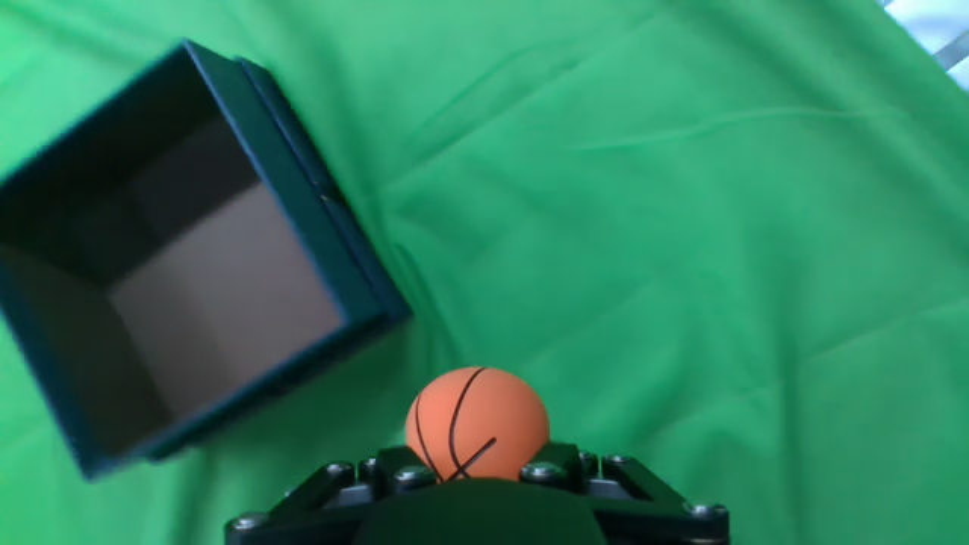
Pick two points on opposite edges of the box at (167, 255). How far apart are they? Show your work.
Real size ≈ 16.5 cm
Edge pixels: (18, 343), (323, 165)
Size in the image = √((323 − 18)² + (343 − 165)²) = 353 px
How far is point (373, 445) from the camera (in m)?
0.365
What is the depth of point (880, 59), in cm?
31.1
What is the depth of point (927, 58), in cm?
30.7
